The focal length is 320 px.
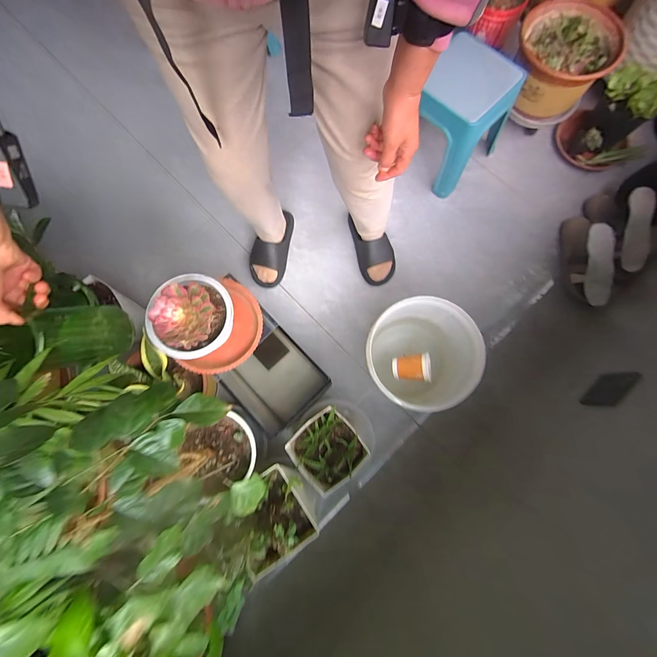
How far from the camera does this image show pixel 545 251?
105.3cm

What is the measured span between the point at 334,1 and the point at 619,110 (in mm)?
1116

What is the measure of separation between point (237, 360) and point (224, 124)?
18.94 inches

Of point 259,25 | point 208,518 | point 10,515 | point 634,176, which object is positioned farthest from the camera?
point 634,176

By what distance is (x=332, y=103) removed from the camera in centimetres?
51.6

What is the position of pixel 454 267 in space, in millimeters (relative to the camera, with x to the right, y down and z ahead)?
(407, -198, 1031)

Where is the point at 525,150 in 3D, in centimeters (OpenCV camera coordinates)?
(70.7, -64.0, 114.2)

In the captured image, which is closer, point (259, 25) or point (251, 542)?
point (259, 25)

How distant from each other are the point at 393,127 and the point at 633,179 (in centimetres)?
108.3

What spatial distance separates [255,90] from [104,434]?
1.846 ft

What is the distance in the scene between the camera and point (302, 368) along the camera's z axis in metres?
0.954

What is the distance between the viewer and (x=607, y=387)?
25.91 inches

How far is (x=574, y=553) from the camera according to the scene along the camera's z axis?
0.803 m

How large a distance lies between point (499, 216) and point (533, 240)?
0.436ft

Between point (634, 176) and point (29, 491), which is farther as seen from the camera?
point (634, 176)

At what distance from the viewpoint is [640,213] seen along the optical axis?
0.971 meters

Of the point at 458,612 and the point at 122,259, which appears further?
the point at 122,259

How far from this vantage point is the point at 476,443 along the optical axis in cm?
88.9

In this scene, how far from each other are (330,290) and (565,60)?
3.175 ft

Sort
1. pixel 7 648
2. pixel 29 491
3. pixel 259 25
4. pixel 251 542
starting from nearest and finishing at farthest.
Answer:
pixel 7 648, pixel 29 491, pixel 259 25, pixel 251 542

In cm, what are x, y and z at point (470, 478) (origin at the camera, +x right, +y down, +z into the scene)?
(39.1, 41.4, 87.6)

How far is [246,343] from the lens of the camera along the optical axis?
77.9cm

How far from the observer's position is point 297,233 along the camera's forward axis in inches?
42.62
